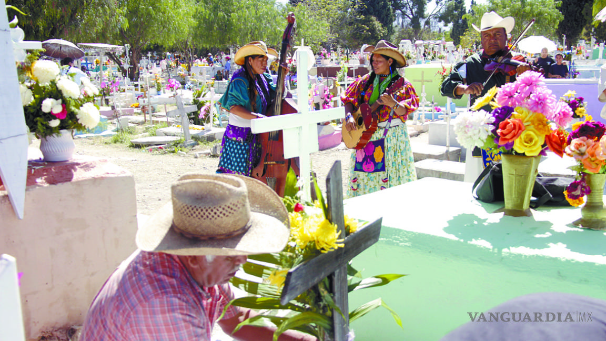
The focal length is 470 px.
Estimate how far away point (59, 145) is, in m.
2.738
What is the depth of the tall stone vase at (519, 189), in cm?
216.4
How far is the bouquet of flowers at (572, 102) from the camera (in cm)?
217.2
